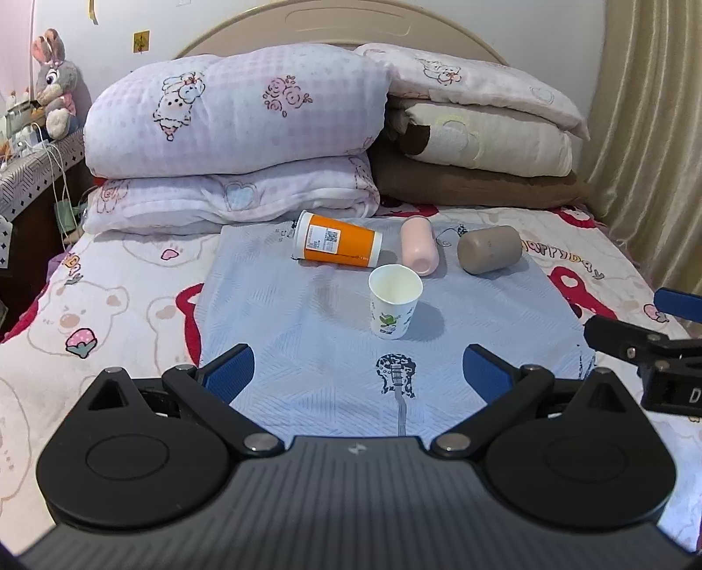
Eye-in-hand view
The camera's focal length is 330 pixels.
Looking through the camera, the point at (557, 152) is about 68.9 centimeters away.
Between the point at (243, 115) and the point at (384, 45), the one closer to the camera is the point at (243, 115).
Relative to the camera, the point at (275, 201) sits at a depth of 59.7 centimeters.
Taking depth into account, the point at (324, 19) and the point at (243, 115) are 61.6 centimeters apart.
